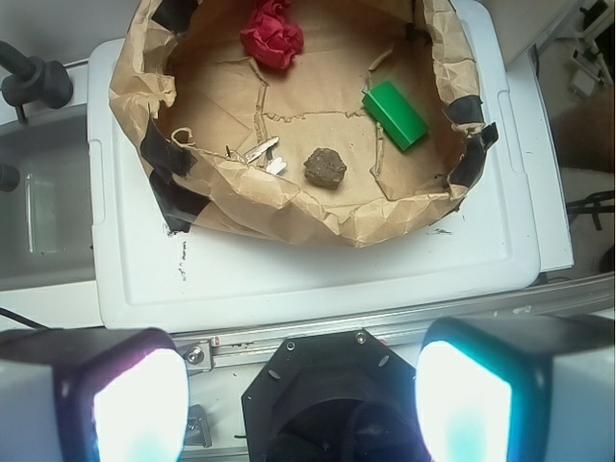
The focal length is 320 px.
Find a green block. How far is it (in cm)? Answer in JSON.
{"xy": [397, 114], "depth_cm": 27.7}
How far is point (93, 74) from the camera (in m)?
0.310
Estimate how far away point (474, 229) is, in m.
0.284
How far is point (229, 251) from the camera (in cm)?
29.0
